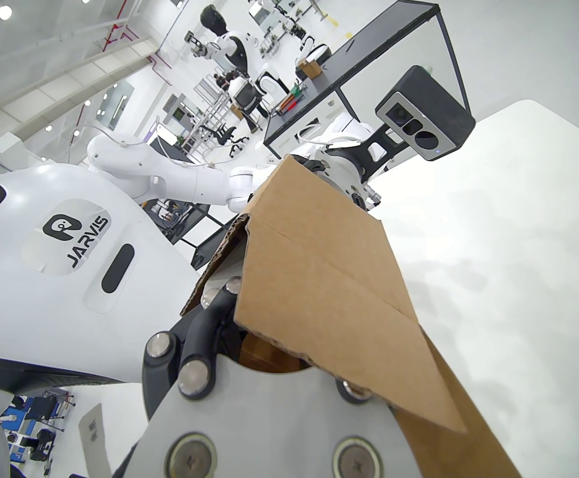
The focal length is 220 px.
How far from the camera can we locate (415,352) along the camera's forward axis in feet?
0.25

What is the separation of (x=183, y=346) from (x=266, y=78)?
2.54m

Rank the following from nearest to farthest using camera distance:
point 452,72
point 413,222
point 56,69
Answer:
point 413,222
point 452,72
point 56,69

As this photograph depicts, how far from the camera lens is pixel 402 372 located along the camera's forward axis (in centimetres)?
6.6

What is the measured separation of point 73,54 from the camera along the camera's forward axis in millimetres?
4204

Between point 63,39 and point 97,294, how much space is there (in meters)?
6.63

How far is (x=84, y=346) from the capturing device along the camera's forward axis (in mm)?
228

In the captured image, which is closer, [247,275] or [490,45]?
[247,275]

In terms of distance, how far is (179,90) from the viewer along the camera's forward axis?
5.64 m

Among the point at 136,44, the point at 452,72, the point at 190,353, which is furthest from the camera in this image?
the point at 136,44

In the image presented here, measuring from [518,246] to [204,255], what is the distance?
84.36 inches

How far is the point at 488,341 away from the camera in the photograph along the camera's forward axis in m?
0.34

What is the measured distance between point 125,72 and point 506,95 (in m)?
7.20

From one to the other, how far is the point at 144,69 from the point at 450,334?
772.3 centimetres

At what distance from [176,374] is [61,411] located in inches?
181.57

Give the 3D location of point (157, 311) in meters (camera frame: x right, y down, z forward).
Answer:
(-0.186, 0.121, 0.314)

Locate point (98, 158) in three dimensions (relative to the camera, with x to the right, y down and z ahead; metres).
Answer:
(-0.338, -0.129, 0.382)

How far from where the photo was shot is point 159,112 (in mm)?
5550

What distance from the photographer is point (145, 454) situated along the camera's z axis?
0.04 meters

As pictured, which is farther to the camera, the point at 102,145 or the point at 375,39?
the point at 375,39

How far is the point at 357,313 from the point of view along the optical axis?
2.94 inches

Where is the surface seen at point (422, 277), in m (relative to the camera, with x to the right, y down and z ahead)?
(0.300, 0.104, 0.460)

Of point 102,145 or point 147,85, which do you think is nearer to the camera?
point 102,145
